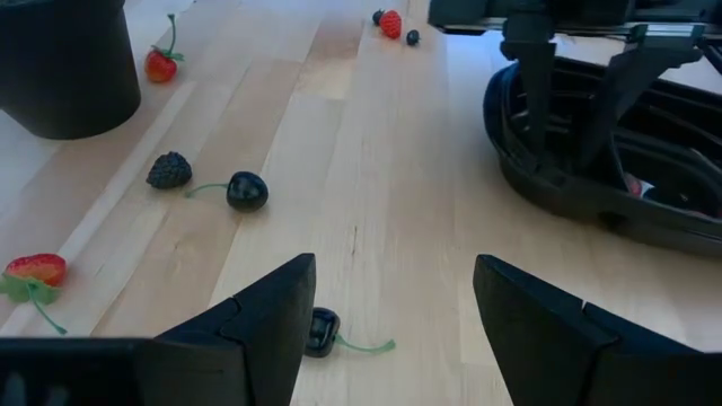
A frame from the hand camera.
### Is the blackberry @ (167, 170) offset to the right relative to the end effector? Yes or no?
No.

### Which direction, right or left, would a robot push the blackberry @ (167, 170) to get it to the small dark berry @ (412, 36)?
right

### Is the red cherry @ (160, 64) located at a straight-line distance greater than 5 inches from the gripper's fingertips? Yes or no?
Yes.

### Judging by the picture, is the gripper right of the strawberry @ (33, 271) or left of it?
right

